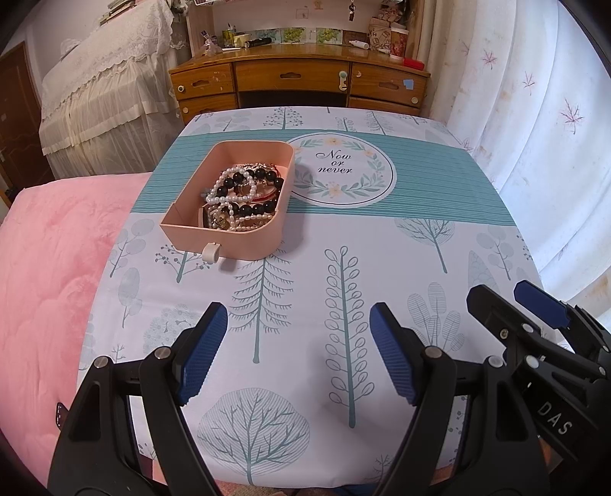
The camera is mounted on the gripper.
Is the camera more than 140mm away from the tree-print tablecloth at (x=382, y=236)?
yes
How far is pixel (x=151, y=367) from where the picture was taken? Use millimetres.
61mm
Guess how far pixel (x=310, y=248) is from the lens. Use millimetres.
268mm
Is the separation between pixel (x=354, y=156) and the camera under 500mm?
yes
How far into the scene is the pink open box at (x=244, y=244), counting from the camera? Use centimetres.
23.5cm
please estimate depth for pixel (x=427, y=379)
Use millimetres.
60mm
